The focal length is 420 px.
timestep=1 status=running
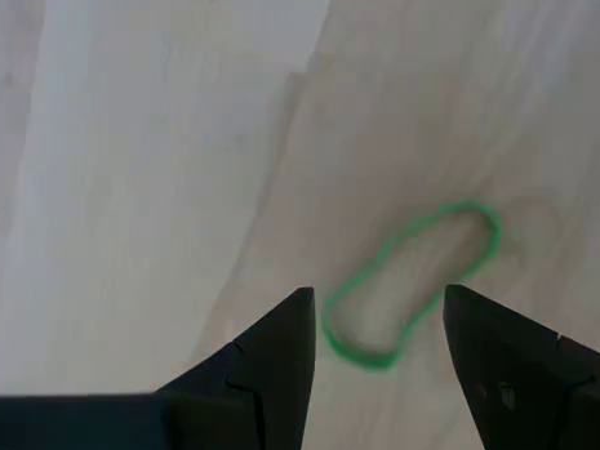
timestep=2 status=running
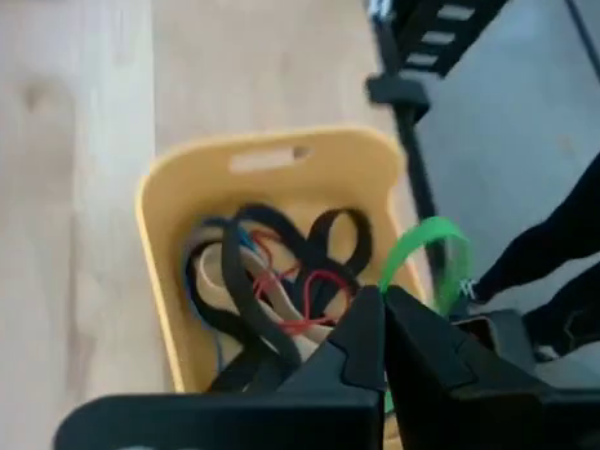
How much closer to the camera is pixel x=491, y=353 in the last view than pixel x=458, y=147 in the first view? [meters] 0.061 meters
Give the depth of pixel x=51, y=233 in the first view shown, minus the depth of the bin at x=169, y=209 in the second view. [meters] -0.058 meters
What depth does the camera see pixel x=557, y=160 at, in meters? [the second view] 1.554 meters
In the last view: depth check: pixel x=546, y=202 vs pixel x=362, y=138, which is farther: Pixel x=546, y=202
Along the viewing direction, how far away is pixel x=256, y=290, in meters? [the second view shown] 0.223 meters
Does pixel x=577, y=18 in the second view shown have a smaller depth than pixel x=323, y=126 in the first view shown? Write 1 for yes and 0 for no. 0
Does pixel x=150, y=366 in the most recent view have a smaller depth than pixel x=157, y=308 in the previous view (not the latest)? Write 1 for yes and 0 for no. 0
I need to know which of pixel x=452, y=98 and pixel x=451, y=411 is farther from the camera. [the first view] Pixel x=451, y=411
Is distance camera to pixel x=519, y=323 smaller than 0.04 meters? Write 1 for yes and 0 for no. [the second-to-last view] 0
